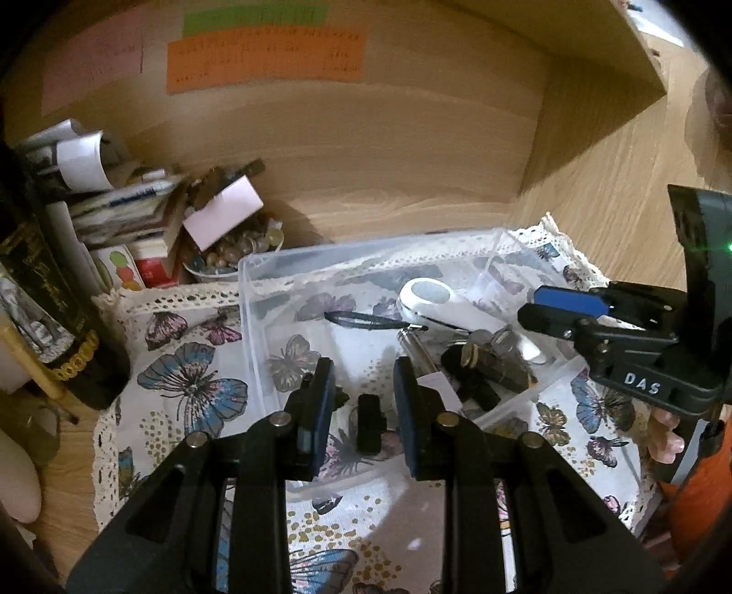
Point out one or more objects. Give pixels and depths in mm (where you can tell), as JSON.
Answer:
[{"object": "clear plastic bin", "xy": [255, 320]}, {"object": "butterfly-print cloth", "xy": [191, 388], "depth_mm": 171}, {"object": "dark wine bottle", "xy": [51, 310]}]

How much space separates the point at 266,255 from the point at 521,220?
1.453 feet

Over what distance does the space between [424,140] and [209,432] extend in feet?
1.254

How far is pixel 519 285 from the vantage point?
0.851 ft

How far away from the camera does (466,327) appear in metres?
0.223

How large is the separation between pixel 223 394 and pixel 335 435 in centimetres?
8.6

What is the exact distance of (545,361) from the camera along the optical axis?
218 millimetres

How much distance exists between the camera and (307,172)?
0.295 metres

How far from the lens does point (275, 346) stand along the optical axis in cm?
21.9

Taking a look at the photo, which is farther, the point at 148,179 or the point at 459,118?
the point at 459,118

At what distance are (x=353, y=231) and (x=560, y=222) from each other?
13.02 inches

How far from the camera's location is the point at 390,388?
201mm

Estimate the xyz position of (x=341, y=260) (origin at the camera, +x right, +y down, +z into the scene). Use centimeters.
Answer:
(-2.0, -2.9, 22.9)

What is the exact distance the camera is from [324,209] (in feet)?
1.096

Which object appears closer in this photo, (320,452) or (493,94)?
(320,452)

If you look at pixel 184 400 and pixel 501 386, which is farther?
pixel 501 386

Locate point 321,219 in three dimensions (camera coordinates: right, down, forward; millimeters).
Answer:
(-56, -96, 341)

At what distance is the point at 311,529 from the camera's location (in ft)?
0.389
